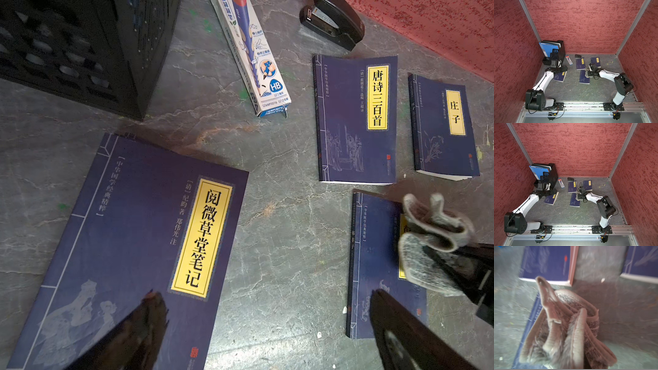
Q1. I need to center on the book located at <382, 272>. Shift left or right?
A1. right

